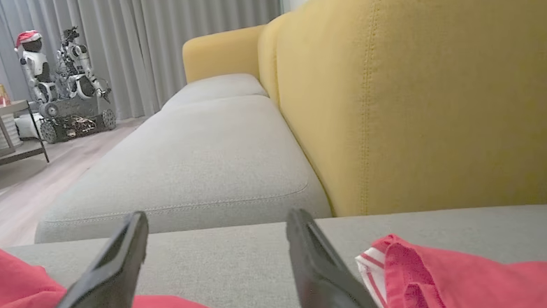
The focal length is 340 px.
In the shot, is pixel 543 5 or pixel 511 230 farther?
pixel 543 5

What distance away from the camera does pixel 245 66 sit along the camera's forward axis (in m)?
2.799

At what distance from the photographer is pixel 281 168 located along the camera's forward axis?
2.195 feet

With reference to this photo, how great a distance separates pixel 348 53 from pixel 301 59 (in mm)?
350

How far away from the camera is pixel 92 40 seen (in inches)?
136.41

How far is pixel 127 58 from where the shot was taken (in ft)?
11.678

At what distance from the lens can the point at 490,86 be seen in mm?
496

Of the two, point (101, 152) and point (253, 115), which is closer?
point (253, 115)

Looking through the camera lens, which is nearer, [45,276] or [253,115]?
[45,276]

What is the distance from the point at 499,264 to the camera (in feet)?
0.797

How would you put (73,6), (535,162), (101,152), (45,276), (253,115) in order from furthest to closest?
1. (73,6)
2. (101,152)
3. (253,115)
4. (535,162)
5. (45,276)

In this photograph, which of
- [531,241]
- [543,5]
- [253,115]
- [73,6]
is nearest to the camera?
[531,241]

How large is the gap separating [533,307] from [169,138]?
2.658 ft

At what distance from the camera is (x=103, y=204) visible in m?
0.589

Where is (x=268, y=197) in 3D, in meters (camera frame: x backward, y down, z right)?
(-0.591, 0.075, -0.009)

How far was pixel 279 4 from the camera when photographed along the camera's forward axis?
360.5cm

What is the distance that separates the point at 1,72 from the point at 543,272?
4309mm

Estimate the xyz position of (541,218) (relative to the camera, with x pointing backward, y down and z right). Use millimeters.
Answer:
(-410, 70, 287)

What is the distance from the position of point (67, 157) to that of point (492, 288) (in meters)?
2.729

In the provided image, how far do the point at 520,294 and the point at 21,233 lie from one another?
5.151ft

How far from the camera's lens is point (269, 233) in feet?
1.300

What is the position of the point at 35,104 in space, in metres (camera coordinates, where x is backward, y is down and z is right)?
(-3.205, -0.522, -2.400)

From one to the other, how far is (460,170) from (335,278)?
20.21 inches
